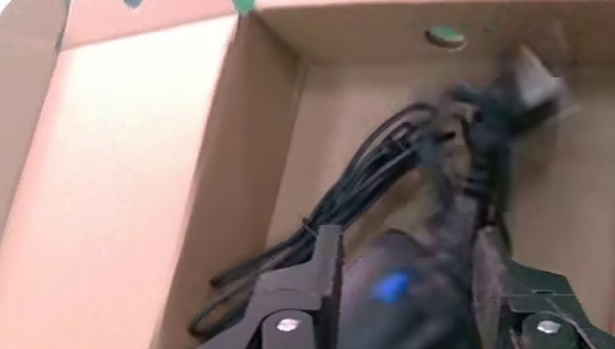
Give a pixel on the box, and its distance along the optical axis in cm. Answer: (453, 4), 26.0 centimetres
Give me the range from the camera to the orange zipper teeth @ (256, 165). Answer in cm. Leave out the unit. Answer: Not in frame
